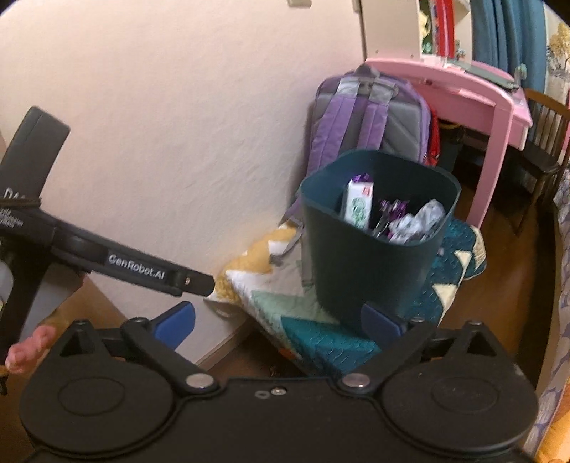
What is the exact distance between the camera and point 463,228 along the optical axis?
2.101 feet

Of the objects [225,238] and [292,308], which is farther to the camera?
[225,238]

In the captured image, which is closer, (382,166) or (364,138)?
(382,166)

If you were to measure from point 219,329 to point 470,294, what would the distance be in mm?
987

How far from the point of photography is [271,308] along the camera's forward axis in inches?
22.60

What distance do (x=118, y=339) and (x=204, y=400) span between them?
0.170 feet

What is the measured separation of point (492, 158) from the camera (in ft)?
1.791

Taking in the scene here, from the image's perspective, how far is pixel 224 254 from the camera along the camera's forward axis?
2.257ft

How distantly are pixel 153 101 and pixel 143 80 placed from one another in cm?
4.7

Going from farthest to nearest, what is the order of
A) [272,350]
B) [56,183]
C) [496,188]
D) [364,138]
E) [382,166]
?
[496,188]
[272,350]
[364,138]
[382,166]
[56,183]

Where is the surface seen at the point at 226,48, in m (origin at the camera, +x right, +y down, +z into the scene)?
(-0.109, -0.394, 0.425)

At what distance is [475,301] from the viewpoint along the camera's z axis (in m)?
0.849

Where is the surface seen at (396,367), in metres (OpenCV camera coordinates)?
(0.032, 0.034, 0.062)

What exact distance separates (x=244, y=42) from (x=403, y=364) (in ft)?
1.982

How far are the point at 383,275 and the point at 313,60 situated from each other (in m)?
0.584

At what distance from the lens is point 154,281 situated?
0.157 meters

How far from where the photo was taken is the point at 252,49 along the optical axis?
462mm

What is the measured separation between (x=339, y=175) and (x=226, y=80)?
11.97 inches

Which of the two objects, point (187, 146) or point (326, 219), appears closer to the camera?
point (326, 219)

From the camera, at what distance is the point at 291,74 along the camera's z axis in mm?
561

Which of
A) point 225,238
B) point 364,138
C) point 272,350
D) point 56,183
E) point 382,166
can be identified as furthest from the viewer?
point 272,350

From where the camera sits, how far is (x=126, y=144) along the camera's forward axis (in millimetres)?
394

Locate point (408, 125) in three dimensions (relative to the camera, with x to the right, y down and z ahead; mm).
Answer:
(278, -254, 487)
